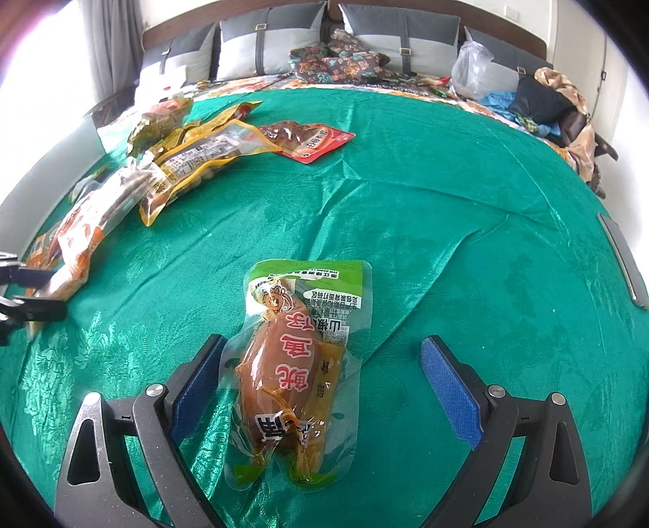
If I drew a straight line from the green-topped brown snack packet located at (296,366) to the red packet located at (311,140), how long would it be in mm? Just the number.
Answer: 227
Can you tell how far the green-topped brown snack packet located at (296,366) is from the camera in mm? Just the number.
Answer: 88
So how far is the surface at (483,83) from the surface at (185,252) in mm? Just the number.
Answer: 1297
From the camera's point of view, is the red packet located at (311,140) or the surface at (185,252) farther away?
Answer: red packet located at (311,140)
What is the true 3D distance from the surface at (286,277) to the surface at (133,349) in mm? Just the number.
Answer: 103
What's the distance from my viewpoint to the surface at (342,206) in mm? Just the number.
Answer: 177
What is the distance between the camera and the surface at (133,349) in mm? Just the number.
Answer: 111
